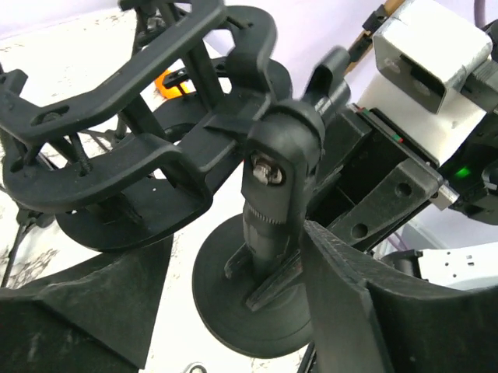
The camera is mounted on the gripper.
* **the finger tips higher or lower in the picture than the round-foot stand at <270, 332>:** higher
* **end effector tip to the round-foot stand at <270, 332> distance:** 9.7 centimetres
